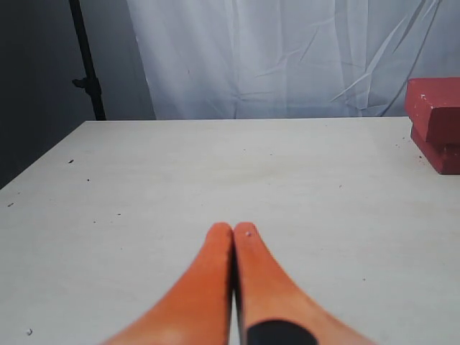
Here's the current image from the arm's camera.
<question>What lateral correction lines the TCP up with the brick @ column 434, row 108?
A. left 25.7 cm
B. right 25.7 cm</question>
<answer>B.</answer>
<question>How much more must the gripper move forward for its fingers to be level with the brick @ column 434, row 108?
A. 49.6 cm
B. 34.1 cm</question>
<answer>B.</answer>
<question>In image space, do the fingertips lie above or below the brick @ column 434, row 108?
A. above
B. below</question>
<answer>B.</answer>
